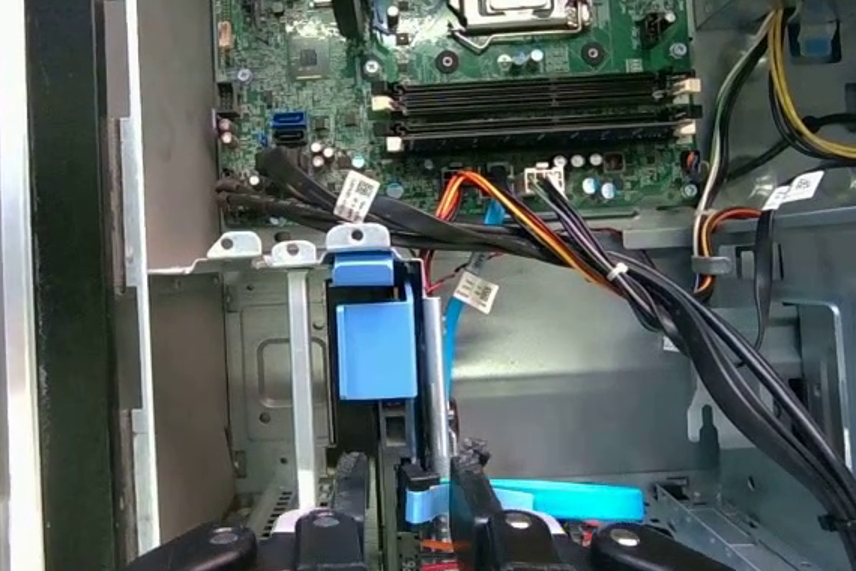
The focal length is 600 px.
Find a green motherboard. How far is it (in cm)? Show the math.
Position in the image: (287, 62)
Opposite edges: (217, 45), (688, 45)
Apparent size = 688 - 217 = 471 px
Real size ≈ 24.2 cm
Depth = focal length × real size / apparent size = 600 × 24.2 / 471 = 30.8 cm
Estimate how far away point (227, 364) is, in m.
0.316
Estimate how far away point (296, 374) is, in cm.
16.5
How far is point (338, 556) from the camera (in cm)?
9.2
